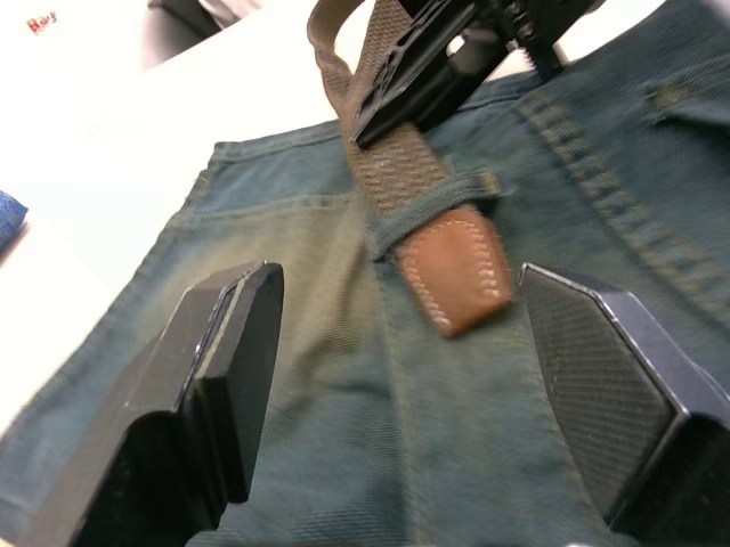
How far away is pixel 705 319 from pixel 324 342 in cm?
12.2

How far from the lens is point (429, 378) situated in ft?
0.47

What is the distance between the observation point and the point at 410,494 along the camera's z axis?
0.12 m

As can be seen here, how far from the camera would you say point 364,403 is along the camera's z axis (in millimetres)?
147

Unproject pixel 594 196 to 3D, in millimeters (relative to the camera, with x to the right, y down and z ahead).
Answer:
(84, -27, 158)

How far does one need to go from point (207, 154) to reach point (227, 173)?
0.207ft

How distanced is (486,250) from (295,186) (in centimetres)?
14.9

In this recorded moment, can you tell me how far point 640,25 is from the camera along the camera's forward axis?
7.25 inches

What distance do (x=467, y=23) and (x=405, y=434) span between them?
0.16m

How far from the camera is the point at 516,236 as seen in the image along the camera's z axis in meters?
0.17

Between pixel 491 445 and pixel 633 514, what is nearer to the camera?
pixel 633 514

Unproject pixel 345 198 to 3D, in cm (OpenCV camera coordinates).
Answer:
(-0.8, -3.9, 23.9)

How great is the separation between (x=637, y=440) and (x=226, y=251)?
0.757ft

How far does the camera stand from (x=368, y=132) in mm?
204

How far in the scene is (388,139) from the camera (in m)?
0.20

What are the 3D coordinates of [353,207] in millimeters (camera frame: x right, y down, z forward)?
(-4, -33, 230)

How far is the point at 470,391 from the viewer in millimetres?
134

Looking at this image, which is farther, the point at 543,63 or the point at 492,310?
the point at 543,63

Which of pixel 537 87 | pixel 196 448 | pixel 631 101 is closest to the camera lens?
pixel 196 448

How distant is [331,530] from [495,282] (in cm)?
9.0

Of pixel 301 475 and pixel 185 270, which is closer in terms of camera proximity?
pixel 301 475

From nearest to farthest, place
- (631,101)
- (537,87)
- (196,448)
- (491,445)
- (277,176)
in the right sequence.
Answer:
(196,448)
(491,445)
(631,101)
(537,87)
(277,176)

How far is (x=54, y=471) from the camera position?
0.655ft
